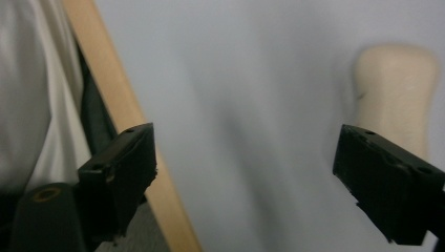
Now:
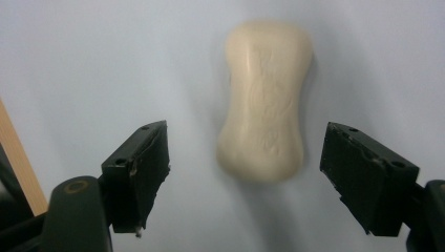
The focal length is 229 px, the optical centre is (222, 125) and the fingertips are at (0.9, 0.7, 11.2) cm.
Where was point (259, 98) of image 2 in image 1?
[398, 112]
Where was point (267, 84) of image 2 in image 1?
[405, 101]
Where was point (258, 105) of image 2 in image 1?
[397, 119]
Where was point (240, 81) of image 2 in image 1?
[379, 97]
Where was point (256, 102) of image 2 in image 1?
[395, 116]
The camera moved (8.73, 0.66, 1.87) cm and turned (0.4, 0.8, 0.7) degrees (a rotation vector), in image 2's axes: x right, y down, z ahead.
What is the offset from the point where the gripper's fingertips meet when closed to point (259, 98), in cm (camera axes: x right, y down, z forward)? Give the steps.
Match in image 1: (398, 112)
Lens distortion: small
With the camera's turn undone = (398, 112) rotated by (-0.4, -0.8, -0.7) degrees = (393, 112)
Parallax in x = 393 - 259 = 134 px
Pixels from centre = 393 - 222 = 171 px
Depth = (focal length * move right - pixels from centre * move ahead) / parallax = (229 * 8.73 - 171 * 1.87) / 134 = (1999.17 - 319.77) / 134 = 1679.4 / 134 = 12.5 cm
Right of the camera = (x - centre x) * depth / focal length = (259 - 222) * 12.5 / 229 = 2.0 cm
Down from the camera = (y - centre y) * depth / focal length = (98 - 125) * 12.5 / 229 = -1.5 cm
From the fingertips = (right, down, depth) - fingertips = (2.0, -1.5, 12.5) - (0.9, 0.7, 11.2) = (1.1, -2.2, 1.3) cm
Is that point where the fingertips would close? no
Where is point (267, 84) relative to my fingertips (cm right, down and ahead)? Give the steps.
Match in image 1: (405, 101)
Lens distortion: small
With the camera's turn undone = (405, 101) rotated by (-0.4, -0.8, -0.7) degrees = (399, 101)
Parallax in x = 399 - 267 = 132 px
Pixels from centre = 399 - 222 = 177 px
Depth = (focal length * move right - pixels from centre * move ahead) / parallax = (229 * 8.73 - 177 * 1.87) / 132 = (1999.17 - 330.99) / 132 = 1668.18 / 132 = 12.6 cm
Right of the camera = (x - centre x) * depth / focal length = (267 - 222) * 12.6 / 229 = 2.5 cm
Down from the camera = (y - centre y) * depth / focal length = (84 - 125) * 12.6 / 229 = -2.3 cm
From the fingertips = (right, down, depth) - fingertips = (2.5, -2.3, 12.6) - (0.9, 0.7, 11.2) = (1.6, -3.0, 1.4) cm
Is that point where the fingertips would close? no
